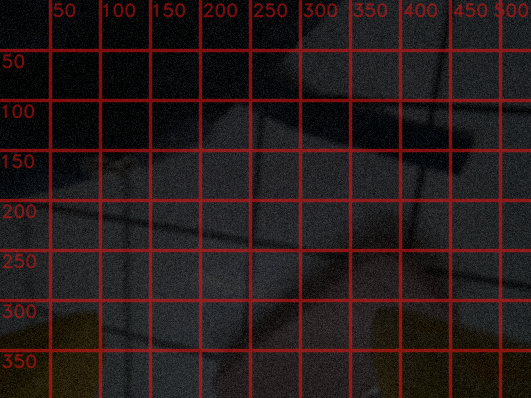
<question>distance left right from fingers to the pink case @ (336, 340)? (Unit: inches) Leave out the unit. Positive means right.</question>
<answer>2.6</answer>
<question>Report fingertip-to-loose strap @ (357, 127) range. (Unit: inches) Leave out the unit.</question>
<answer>7.0</answer>
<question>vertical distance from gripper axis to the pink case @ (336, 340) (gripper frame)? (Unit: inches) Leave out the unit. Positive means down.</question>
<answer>4.8</answer>
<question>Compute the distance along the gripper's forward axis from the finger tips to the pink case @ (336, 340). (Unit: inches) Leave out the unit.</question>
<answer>4.2</answer>
